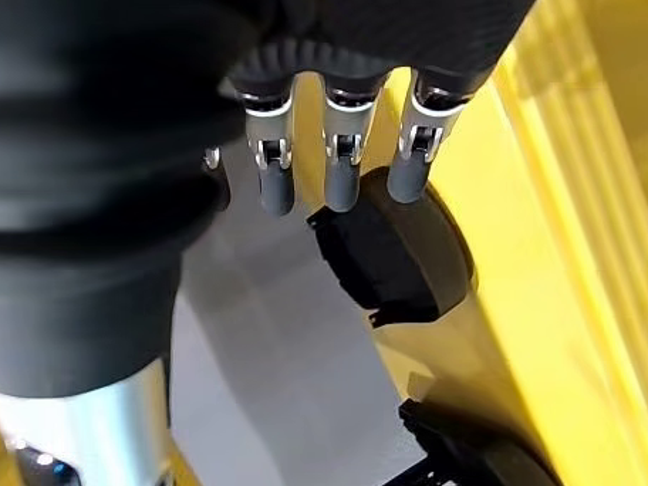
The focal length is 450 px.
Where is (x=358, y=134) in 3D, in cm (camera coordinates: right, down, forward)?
(1.2, -3.7, 15.5)

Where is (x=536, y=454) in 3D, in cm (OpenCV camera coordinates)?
(20.1, 20.1, 42.5)

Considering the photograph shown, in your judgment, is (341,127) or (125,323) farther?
(341,127)

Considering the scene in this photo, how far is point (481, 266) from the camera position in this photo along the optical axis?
1.145ft

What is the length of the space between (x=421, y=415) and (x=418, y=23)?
23.99 inches

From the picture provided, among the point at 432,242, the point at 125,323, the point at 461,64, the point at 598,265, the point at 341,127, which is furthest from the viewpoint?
the point at 432,242

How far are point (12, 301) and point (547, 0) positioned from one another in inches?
10.24

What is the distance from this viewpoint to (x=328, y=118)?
0.494 ft

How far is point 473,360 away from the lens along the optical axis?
44.3cm

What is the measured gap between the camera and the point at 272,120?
5.52 inches

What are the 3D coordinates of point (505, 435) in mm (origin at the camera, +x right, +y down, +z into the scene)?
(189, 202, 467)

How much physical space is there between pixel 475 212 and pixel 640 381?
139 millimetres

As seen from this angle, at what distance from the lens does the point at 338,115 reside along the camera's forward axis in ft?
0.473

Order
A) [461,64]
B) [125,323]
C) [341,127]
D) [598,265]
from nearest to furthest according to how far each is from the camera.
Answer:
[125,323] < [461,64] < [341,127] < [598,265]

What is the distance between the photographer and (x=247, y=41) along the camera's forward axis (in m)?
0.060

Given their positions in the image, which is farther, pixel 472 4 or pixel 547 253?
pixel 547 253

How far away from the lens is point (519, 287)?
0.319m

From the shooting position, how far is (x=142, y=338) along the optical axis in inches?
2.49

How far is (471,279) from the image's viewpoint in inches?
14.46

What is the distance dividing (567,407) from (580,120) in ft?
0.716

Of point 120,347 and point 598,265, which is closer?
point 120,347

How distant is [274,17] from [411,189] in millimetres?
110

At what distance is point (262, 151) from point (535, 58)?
157mm
